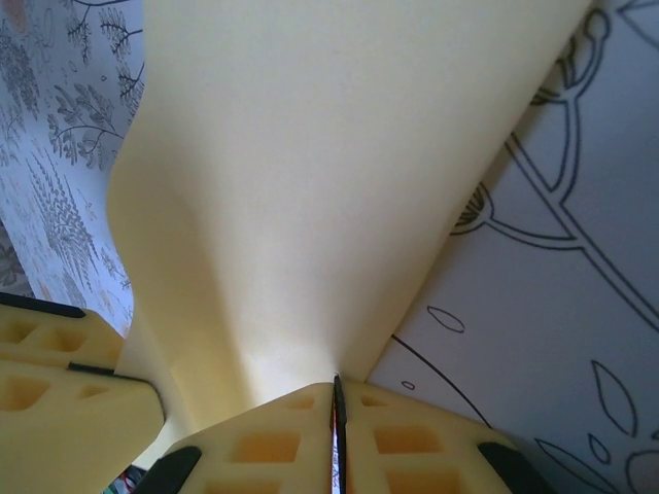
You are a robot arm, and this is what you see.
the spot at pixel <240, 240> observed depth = 91 mm
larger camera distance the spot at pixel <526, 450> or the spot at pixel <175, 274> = The spot at pixel <175, 274>
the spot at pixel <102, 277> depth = 237 mm
